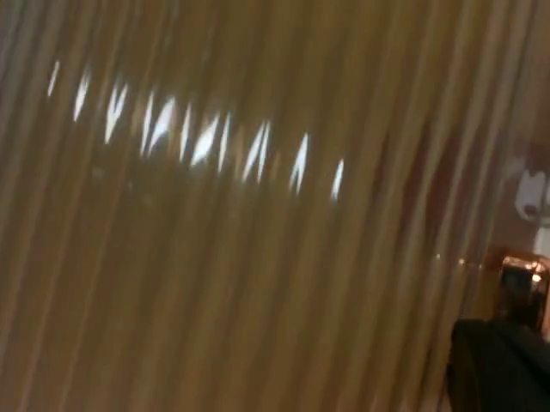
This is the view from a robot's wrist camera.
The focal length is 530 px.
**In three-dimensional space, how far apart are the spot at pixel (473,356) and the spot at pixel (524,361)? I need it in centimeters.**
Estimated: 0.9 centimeters.

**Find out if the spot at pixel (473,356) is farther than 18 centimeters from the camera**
No

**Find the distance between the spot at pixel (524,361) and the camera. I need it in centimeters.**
Approximately 9.8 centimeters.

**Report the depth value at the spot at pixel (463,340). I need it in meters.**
I'd say 0.109 meters.

